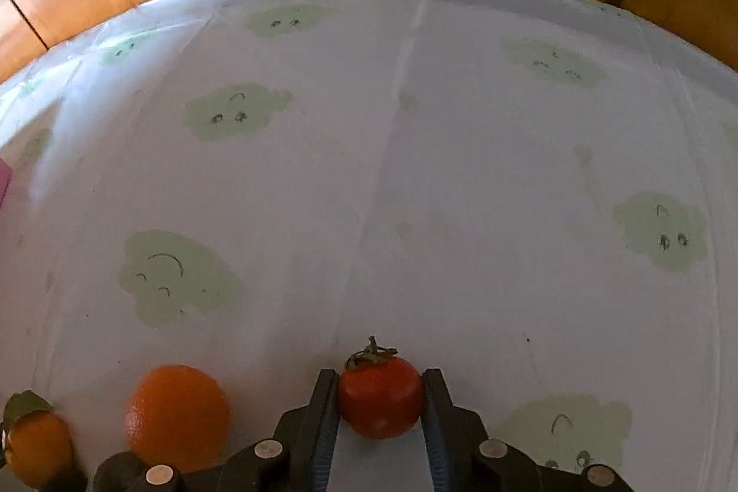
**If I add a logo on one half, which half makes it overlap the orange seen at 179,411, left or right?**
left

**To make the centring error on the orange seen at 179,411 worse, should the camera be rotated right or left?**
right

